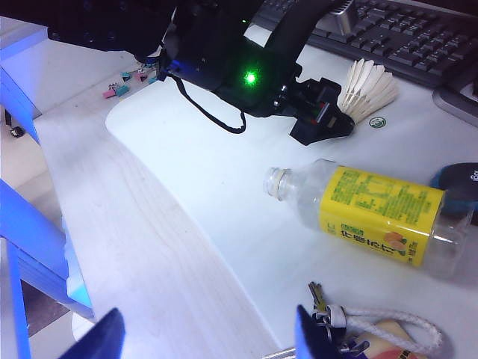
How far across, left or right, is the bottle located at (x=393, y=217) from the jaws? Right 120 mm
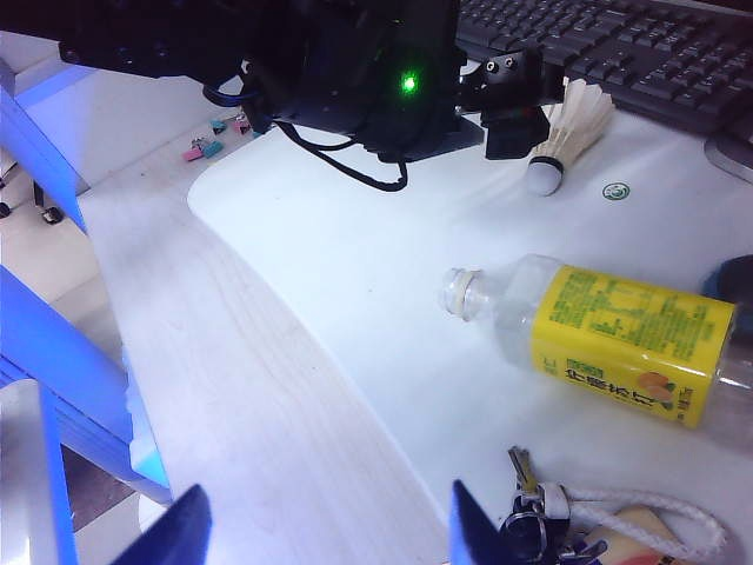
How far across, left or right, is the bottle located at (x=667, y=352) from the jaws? Right 138 mm
